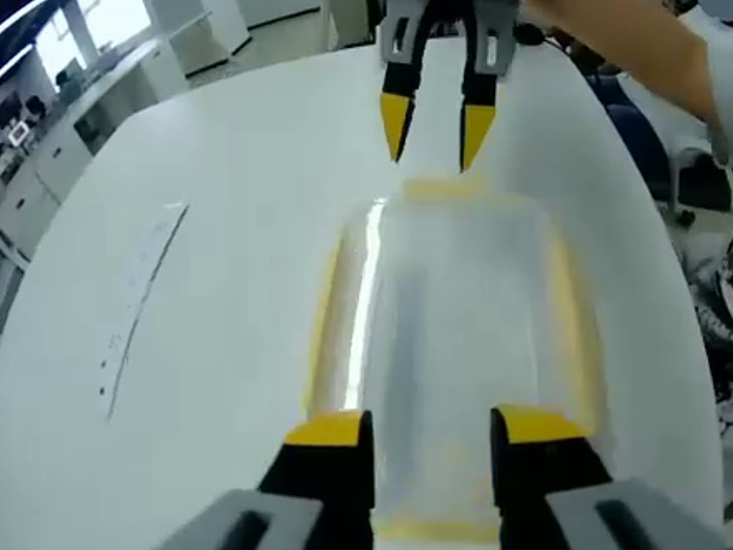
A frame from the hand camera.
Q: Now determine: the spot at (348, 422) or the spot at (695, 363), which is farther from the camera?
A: The spot at (695, 363) is more distant.
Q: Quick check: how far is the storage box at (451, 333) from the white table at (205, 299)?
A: Roughly 0.249 m.
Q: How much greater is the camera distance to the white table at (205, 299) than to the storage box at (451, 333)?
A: The white table at (205, 299) is farther by 0.082 m.
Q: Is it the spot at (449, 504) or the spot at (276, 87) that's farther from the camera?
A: The spot at (276, 87) is the farther one.
